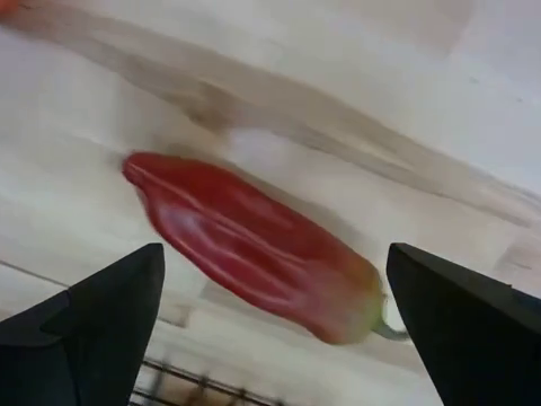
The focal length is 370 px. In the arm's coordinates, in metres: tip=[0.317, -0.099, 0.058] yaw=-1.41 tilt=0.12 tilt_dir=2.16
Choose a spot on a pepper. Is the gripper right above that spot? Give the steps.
Pepper: pixel (260, 249)
Spot straight below the gripper: (288, 184)
Gap right in the picture ≈ -0.010 m
Gap up in the picture ≈ -0.018 m
Picture right, in the arm's axes = (cos(yaw), sin(yaw)) = (cos(-1.41), sin(-1.41)) = (0.160, -0.987)
Picture up, in the arm's axes = (-sin(yaw), cos(yaw)) = (0.987, 0.160)
Move = gap right * picture right + gap up * picture up = -0.010 * (0.160, -0.987) + (-0.018) * (0.987, 0.160) = (-0.019, 0.007) m
Target = tip + move = (0.317, -0.099) + (-0.019, 0.007) = (0.298, -0.092) m
Distance to move = sqrt((-0.019)^2 + 0.007^2) = 0.02025 m
Lined up (within 0.02 m)? 0.02025 >= 0.02, so no
